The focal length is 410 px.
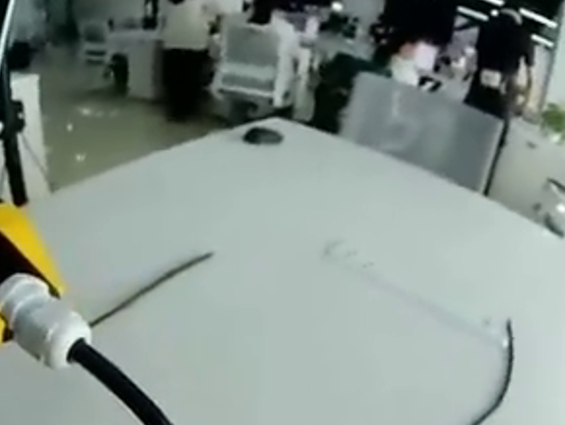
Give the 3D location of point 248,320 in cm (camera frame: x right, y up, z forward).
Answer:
(-3.7, -12.2, 45.4)

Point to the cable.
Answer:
(145, 406)

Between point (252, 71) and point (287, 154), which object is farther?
point (252, 71)

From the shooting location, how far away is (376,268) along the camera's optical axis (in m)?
0.605

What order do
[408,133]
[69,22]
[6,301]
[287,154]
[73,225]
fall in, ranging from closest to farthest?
1. [6,301]
2. [73,225]
3. [287,154]
4. [408,133]
5. [69,22]

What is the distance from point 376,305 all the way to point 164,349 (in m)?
0.280

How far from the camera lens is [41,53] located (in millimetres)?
4229

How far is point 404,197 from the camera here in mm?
878

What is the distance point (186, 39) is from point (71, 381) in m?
3.354

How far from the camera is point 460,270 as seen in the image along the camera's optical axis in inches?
25.79

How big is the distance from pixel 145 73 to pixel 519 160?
3452mm

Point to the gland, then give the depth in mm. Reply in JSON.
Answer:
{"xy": [39, 318], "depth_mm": 89}

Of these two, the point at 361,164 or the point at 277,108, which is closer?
the point at 361,164

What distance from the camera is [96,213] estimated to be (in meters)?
0.607

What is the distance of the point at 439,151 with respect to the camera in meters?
1.091

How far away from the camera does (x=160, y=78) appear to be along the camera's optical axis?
382.0cm

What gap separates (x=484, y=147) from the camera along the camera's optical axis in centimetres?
103.8

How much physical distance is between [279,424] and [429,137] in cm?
95.8

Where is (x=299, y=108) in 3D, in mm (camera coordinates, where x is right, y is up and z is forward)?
(154, 829, 3220)
